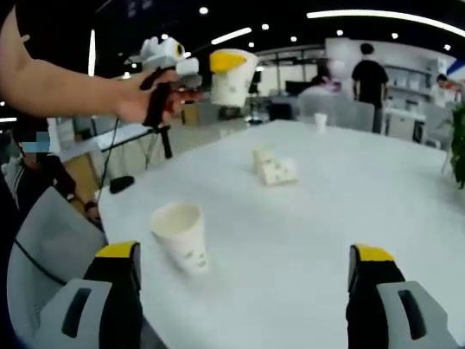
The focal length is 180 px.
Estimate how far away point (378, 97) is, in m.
1.737
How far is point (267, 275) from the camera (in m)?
0.228
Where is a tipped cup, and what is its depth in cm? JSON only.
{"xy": [275, 167], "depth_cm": 44.3}
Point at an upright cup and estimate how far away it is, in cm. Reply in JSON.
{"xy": [183, 236], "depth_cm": 19.7}
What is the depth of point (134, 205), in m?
0.414
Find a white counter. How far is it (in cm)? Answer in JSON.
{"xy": [363, 206], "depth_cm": 33.7}
